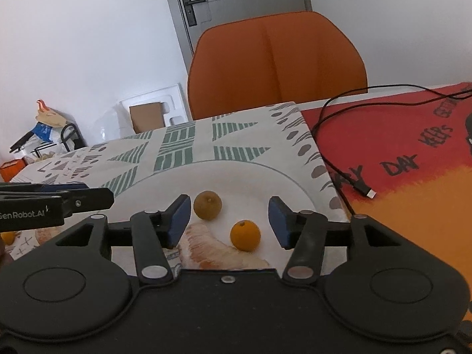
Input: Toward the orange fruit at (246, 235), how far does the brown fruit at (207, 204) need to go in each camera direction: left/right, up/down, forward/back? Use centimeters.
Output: 3.2 cm to the right / 1.6 cm down / 3.5 cm back
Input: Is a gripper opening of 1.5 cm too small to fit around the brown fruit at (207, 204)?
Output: yes
